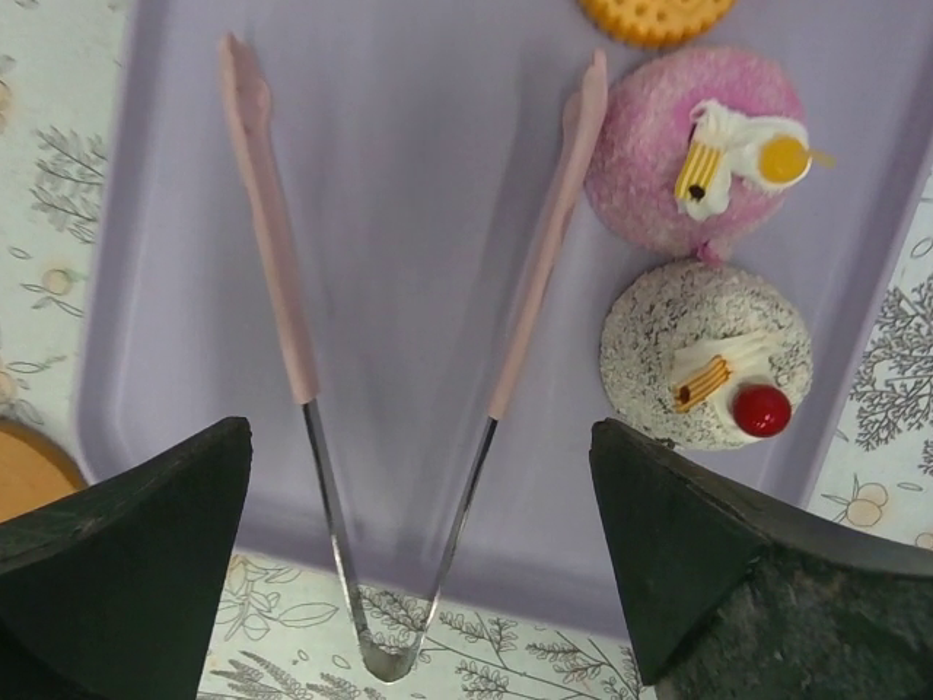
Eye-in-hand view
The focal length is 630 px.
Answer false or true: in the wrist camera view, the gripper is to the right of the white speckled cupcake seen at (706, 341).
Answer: false
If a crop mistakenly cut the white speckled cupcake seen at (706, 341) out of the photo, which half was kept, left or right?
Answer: left
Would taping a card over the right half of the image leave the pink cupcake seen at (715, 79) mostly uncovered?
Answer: no
